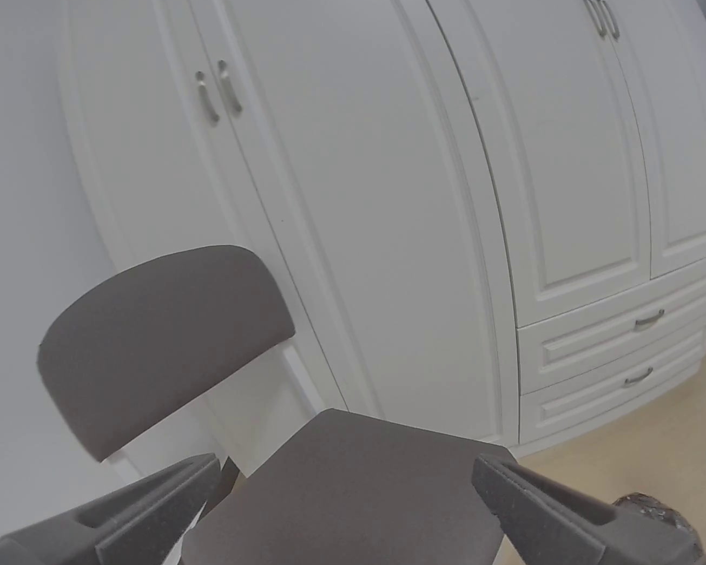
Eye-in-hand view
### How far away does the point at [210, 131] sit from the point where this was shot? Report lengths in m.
0.450 meters

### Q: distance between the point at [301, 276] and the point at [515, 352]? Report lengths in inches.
18.7 inches

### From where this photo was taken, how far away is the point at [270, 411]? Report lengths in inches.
23.7 inches

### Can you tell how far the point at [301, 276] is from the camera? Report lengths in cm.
51.8 centimeters

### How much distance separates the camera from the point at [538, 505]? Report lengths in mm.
50 millimeters

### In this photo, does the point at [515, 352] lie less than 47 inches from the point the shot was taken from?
yep

